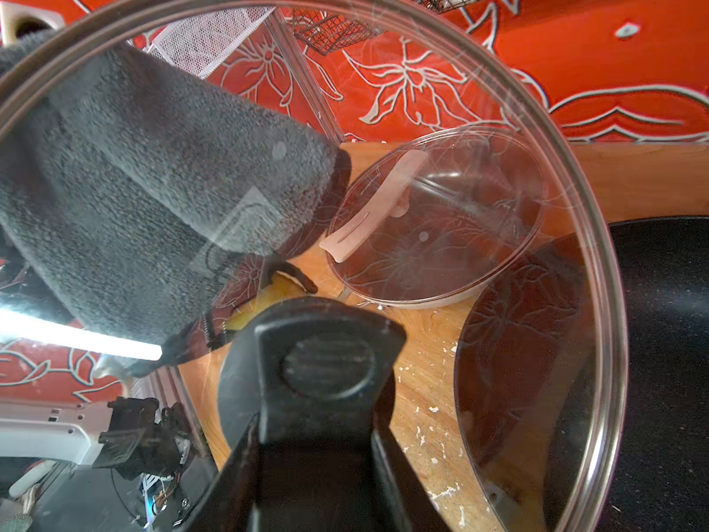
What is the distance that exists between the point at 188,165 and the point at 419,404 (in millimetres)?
367

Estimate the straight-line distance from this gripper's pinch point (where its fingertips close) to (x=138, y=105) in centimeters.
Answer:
12.9

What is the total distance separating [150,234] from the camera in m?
0.116

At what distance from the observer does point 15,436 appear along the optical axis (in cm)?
32.7

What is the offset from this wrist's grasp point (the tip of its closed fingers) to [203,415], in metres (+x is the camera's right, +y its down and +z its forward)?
(-0.269, 0.209, 0.427)

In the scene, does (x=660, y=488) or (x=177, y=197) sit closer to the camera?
(x=177, y=197)

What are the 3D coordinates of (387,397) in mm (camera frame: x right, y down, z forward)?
(9, 35, 89)

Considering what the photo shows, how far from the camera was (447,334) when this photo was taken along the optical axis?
16.68 inches

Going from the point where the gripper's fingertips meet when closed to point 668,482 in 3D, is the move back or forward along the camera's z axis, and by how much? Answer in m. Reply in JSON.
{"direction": "forward", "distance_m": 0.178}

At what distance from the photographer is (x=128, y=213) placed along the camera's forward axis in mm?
113

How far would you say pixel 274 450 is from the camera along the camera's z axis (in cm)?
7.9

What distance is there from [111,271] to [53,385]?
2.426ft

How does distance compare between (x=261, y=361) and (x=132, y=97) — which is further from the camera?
(x=132, y=97)

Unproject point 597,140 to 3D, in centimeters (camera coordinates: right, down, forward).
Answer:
(37.7, -18.4, 51.8)

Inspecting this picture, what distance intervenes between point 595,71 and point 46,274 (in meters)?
0.623

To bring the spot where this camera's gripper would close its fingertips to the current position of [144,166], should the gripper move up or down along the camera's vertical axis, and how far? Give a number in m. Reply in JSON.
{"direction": "up", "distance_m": 0.086}

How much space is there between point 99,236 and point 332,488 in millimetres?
125

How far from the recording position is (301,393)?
8.1cm

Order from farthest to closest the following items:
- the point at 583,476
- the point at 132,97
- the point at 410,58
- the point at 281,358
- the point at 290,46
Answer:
the point at 290,46, the point at 410,58, the point at 583,476, the point at 132,97, the point at 281,358

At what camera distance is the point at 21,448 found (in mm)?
336

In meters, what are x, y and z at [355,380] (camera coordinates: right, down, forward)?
(0.000, 0.029, 0.082)

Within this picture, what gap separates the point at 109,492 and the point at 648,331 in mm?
854

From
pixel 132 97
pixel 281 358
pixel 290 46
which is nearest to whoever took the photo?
pixel 281 358

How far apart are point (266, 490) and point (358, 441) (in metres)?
0.026

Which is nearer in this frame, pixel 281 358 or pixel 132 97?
pixel 281 358

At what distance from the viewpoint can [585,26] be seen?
1.376 ft

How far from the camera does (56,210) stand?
0.343 ft
